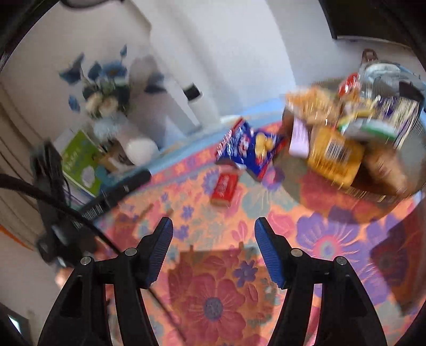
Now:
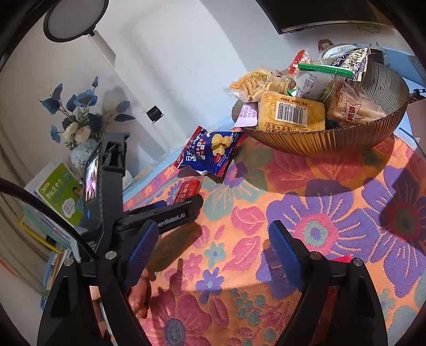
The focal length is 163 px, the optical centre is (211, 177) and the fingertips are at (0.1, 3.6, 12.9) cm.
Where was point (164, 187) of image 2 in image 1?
[199, 171]
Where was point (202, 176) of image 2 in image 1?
[241, 169]
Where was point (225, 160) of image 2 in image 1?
[266, 163]
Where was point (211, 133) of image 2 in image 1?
[256, 132]
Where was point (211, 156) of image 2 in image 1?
[254, 157]
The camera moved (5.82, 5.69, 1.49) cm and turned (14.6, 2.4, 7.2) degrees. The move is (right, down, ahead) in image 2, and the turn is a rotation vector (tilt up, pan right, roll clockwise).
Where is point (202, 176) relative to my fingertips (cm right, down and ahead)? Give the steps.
Same point in image 1: (241, 169)
Lens distortion: small
Without the rotation = (241, 169) rotated by (-14.6, -2.4, -7.2) degrees = (236, 207)
Disparity in x = 236 - 202 = 34 px
Pixels from centre = 236 - 211 = 25 px
Depth = (focal length * move right - pixels from centre * move ahead) / disparity = (163 * 5.82 - 25 * 1.49) / 34 = (948.66 - 37.25) / 34 = 911.41 / 34 = 26.8 cm
Right of the camera: about -1.4 cm
Down from the camera: about -0.3 cm
Offset = (right, down, depth) - fingertips = (-1.4, -0.3, 26.8) - (0.1, 3.6, 12.9) = (-1.5, -3.9, 13.9) cm
If I closed now, would that point be between the fingertips? no
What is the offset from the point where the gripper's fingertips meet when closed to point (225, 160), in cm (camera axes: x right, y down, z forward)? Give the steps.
Same point in image 1: (266, 163)
Lens distortion: small
Without the rotation = (266, 163) rotated by (-14.6, -2.4, -7.2) degrees = (259, 198)
Disparity in y = 198 - 160 = 38 px
Pixels from centre = 198 - 177 = 21 px
Depth = (focal length * move down - pixels from centre * move ahead) / disparity = (163 * 5.69 - 21 * 1.49) / 38 = (927.47 - 31.29) / 38 = 896.18 / 38 = 23.6 cm
Right of the camera = (x - centre x) * depth / focal length = (225 - 211) * 23.6 / 163 = 2.0 cm
Down from the camera = (y - centre y) * depth / focal length = (160 - 177) * 23.6 / 163 = -2.5 cm
Offset = (right, down, depth) - fingertips = (2.0, -2.5, 23.6) - (0.1, 3.6, 12.9) = (1.9, -6.1, 10.7) cm
If I closed now, would that point be between the fingertips? no
